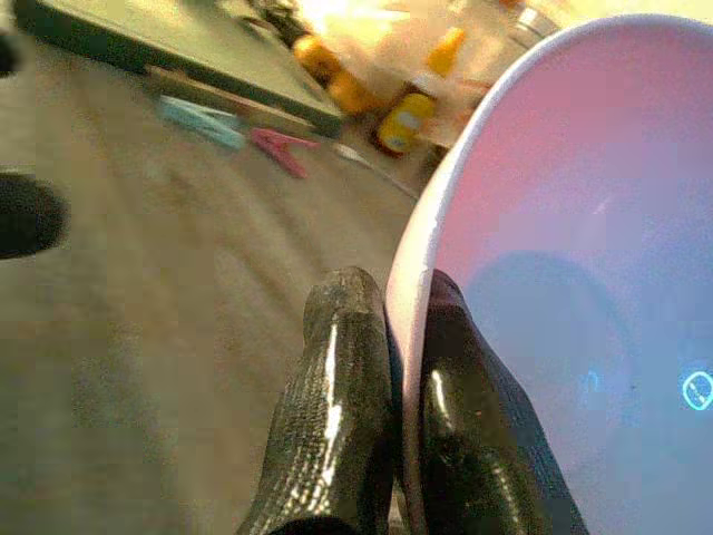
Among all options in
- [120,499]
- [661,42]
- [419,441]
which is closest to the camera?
[419,441]

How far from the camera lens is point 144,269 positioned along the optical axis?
19.3 centimetres

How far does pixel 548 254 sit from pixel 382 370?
8.9 cm

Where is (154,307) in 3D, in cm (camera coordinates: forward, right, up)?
(18.0, -8.0, -1.9)

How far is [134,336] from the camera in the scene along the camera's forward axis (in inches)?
6.46

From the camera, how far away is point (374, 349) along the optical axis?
66mm

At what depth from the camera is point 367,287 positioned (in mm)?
79

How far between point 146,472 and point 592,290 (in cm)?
14.4

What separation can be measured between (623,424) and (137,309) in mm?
176

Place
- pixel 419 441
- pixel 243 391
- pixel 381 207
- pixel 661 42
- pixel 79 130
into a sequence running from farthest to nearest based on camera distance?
pixel 381 207, pixel 79 130, pixel 243 391, pixel 661 42, pixel 419 441

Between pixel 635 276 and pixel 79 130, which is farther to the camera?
pixel 79 130

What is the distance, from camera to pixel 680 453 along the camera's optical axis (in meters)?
0.140

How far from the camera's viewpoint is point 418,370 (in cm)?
6.4

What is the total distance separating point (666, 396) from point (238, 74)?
38.5cm

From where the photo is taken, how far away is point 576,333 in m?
0.140

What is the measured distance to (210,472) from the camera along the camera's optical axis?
0.140 meters

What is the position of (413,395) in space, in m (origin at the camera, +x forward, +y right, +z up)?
(0.063, 0.008, -0.019)

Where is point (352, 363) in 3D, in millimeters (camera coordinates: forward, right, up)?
(62, 0, -14)

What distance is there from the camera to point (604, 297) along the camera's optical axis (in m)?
0.142

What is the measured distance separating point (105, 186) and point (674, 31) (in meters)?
0.230

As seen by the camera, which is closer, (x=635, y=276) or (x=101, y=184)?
(x=635, y=276)

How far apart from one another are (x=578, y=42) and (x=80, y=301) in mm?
171

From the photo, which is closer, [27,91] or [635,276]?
[635,276]
